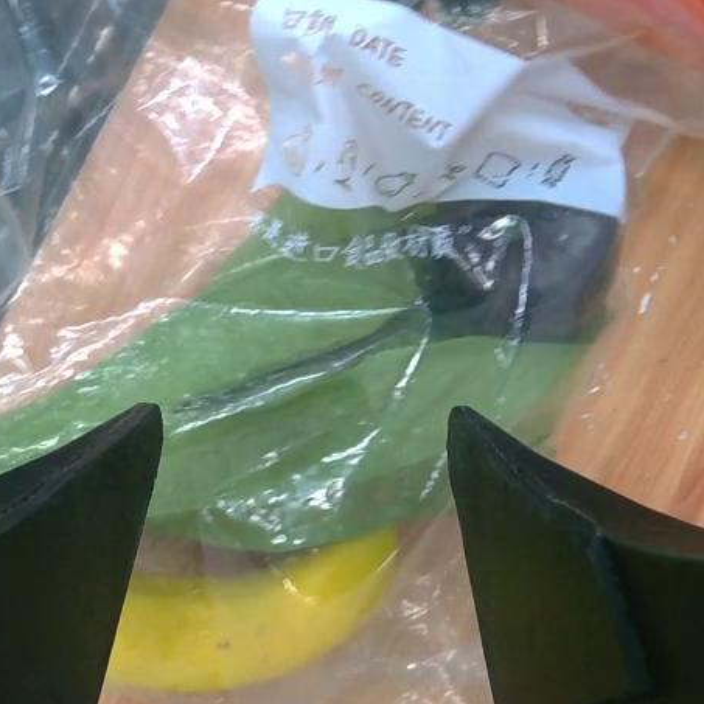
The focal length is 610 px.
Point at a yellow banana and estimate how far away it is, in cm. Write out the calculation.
Pixel: (193, 634)
Edge pixels: (247, 576), (266, 680)
Span in pixels = √((266 - 247)² + (680 - 576)²) = 106 px
Actual span ≈ 3.5 cm
Distance from the camera = focal length · actual span / span in pixels = 610 · 3.5 / 106 = 20.1 cm
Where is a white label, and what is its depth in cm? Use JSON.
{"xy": [400, 112], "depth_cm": 14.1}
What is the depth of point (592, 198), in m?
0.165
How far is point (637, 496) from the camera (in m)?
0.235
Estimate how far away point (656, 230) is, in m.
0.230
